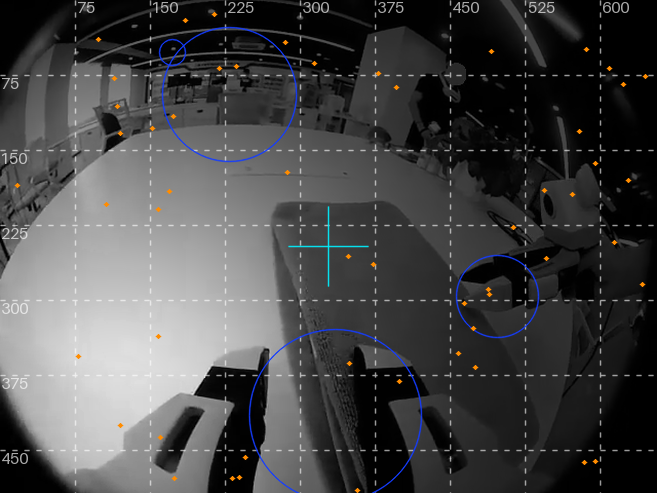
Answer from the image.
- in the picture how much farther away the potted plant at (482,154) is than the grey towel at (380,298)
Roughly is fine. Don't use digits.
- Thirty-five centimetres
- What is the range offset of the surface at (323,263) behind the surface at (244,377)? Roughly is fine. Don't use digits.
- Ten centimetres
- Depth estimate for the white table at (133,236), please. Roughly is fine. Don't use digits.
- Eighteen centimetres
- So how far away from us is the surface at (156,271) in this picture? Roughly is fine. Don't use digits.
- Sixteen centimetres
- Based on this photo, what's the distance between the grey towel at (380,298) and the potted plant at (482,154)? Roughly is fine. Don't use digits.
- Sixty-eight centimetres
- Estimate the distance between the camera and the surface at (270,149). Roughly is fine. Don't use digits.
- Fifty centimetres
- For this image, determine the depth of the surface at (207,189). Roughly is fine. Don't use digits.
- Twenty-nine centimetres
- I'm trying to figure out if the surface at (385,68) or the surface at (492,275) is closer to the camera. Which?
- The surface at (492,275)
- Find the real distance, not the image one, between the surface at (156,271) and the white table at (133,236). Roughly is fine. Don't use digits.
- Seven centimetres
